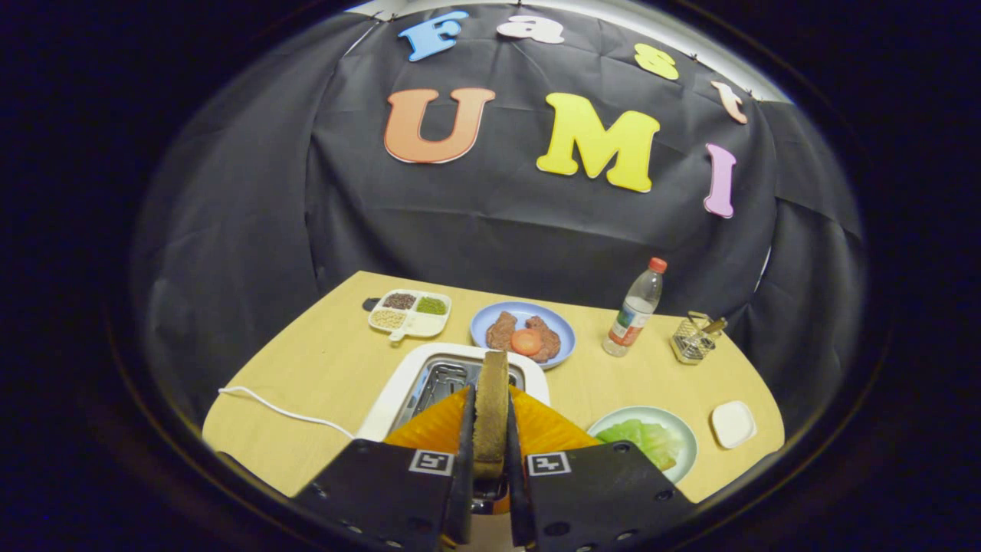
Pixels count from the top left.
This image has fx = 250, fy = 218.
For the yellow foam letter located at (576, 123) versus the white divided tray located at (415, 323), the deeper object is the yellow foam letter.
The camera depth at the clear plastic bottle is 393 millimetres.
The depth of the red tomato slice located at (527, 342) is 432 millimetres.
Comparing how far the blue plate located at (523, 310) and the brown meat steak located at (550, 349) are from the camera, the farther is the blue plate.
